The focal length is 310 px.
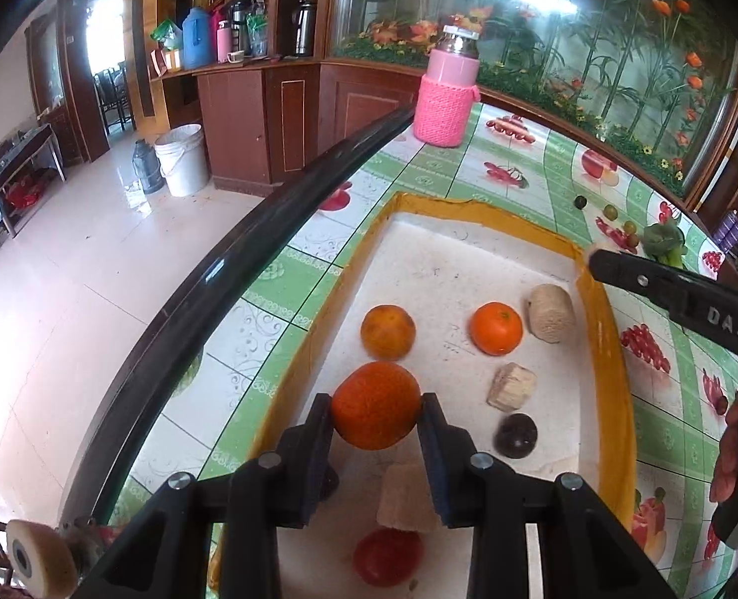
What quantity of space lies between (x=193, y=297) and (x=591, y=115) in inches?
56.52

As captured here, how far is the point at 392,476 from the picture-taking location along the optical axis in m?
0.121

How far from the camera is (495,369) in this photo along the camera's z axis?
188 millimetres

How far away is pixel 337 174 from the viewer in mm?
300

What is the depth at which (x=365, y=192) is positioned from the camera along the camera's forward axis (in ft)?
0.969

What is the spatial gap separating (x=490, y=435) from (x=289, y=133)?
1479 mm

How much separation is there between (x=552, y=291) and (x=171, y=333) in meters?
0.266

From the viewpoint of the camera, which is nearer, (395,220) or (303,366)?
(303,366)

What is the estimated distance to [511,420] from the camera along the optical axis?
151 millimetres

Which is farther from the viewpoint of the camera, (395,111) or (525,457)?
(395,111)

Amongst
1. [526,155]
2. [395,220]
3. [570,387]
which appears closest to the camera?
[570,387]

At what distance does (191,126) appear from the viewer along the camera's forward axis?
1.357 m

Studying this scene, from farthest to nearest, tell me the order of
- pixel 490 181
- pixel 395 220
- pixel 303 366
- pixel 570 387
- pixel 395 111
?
pixel 395 111 → pixel 490 181 → pixel 395 220 → pixel 570 387 → pixel 303 366

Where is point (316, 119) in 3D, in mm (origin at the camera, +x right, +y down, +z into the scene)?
(-246, -851, 1256)

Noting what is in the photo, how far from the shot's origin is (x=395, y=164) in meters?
0.342

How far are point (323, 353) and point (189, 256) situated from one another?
1331mm

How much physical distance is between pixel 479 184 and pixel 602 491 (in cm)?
34.0

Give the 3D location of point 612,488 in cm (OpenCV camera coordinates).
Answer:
(13.8, 10.3, 10.6)

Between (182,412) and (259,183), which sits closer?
(182,412)

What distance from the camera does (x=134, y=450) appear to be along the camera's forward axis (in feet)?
0.408

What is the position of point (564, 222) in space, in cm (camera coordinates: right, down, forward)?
(24.7, -10.2, 32.4)

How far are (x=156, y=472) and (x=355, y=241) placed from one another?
0.725 feet

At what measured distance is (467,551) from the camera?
114 mm
